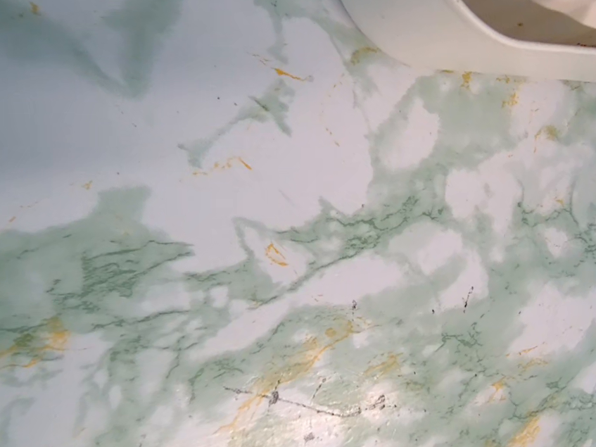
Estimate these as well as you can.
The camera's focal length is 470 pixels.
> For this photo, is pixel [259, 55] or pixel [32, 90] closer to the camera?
pixel [32, 90]
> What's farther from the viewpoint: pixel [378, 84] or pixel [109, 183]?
pixel [378, 84]
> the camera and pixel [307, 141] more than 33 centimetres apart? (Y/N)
N
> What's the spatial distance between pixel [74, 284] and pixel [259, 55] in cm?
10.8
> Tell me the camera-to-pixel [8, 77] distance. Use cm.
17.7
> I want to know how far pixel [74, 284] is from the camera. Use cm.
18.7
